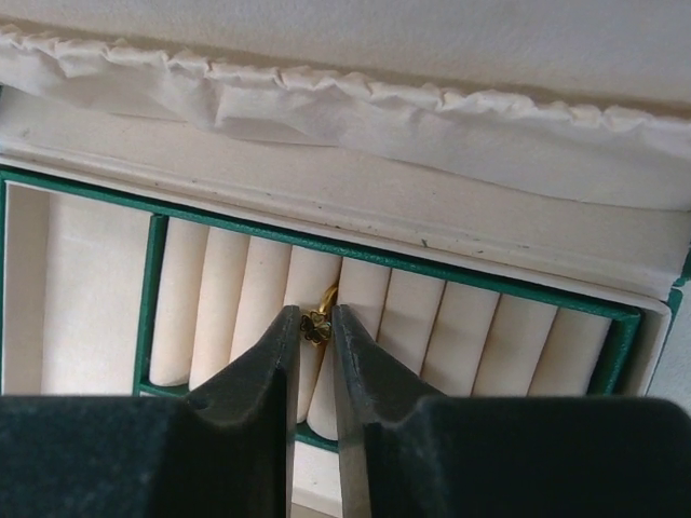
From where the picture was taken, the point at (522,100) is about 0.08 m away.
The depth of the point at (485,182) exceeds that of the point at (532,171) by 0.02 m.
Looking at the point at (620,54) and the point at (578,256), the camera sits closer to the point at (620,54).
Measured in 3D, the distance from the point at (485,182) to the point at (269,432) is 0.09 m.
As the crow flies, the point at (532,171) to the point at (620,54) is 0.04 m.
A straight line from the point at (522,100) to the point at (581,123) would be 0.01 m long.
